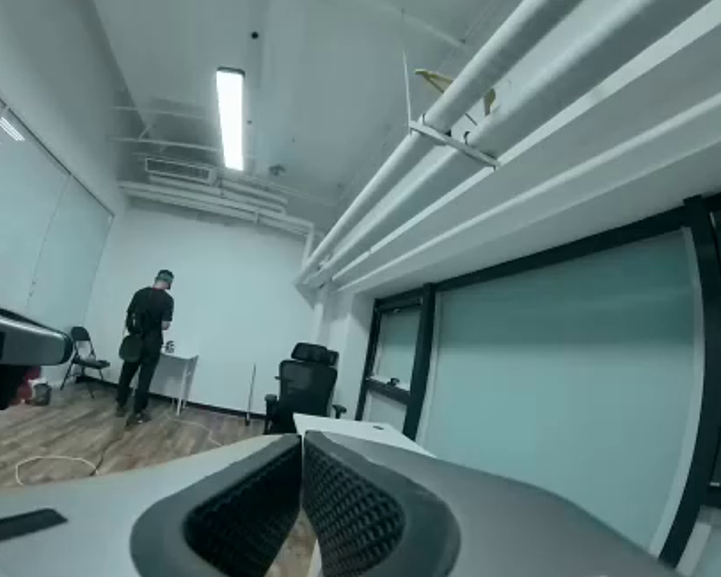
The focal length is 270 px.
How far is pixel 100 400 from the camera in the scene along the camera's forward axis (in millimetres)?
2065

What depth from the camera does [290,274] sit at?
3819 millimetres

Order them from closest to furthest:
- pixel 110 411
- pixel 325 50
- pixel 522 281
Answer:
pixel 522 281, pixel 325 50, pixel 110 411

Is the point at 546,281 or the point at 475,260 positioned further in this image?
the point at 475,260

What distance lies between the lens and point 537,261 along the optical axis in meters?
1.34

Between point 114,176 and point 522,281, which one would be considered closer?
point 522,281

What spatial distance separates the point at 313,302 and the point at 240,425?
197.6 cm

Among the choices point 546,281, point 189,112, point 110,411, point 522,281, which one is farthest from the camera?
point 189,112

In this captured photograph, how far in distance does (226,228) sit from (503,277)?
11.520 feet

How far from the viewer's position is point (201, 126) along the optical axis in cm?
252.9

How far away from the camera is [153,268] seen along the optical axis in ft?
9.82

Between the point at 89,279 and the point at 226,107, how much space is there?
2859mm

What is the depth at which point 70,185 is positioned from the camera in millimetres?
1712

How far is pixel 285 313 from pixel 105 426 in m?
2.60

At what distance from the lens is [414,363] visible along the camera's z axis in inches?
80.64

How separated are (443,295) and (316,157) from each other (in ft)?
7.08

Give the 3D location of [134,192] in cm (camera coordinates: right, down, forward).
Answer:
(-303.2, -138.2, 276.8)

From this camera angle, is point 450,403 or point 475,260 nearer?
point 475,260

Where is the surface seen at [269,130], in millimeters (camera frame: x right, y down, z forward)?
(-942, -1755, 2593)

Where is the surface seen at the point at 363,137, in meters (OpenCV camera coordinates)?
(0.068, -1.573, 2.631)

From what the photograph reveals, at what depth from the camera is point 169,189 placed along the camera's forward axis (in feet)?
9.36

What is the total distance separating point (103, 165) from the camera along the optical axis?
2190 millimetres

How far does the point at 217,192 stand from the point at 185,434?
294.6cm
